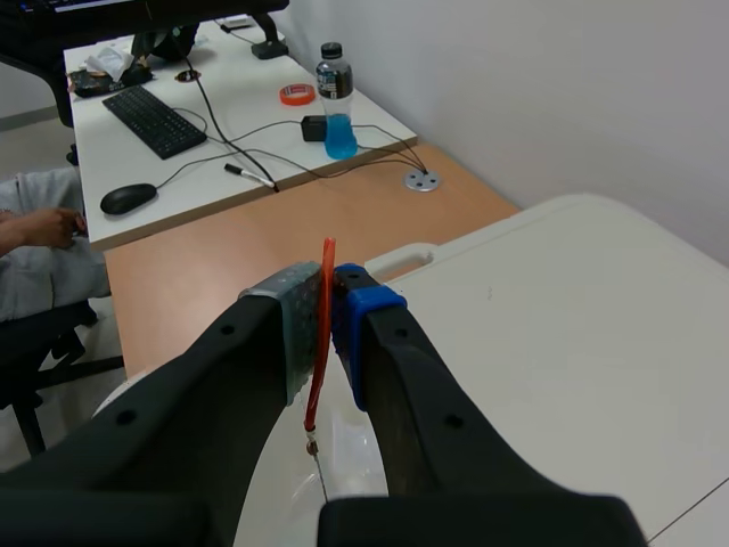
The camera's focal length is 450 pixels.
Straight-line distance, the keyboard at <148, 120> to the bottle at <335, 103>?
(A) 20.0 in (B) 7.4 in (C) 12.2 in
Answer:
A
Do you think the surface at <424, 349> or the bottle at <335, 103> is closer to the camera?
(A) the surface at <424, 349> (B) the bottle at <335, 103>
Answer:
A
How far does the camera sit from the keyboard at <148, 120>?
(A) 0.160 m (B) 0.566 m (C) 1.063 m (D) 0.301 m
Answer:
C
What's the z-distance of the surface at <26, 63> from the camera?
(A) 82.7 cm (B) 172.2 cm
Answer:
B
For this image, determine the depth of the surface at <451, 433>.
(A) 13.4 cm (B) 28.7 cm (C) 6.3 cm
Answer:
C
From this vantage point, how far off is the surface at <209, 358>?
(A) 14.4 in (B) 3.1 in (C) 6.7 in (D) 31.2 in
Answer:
B
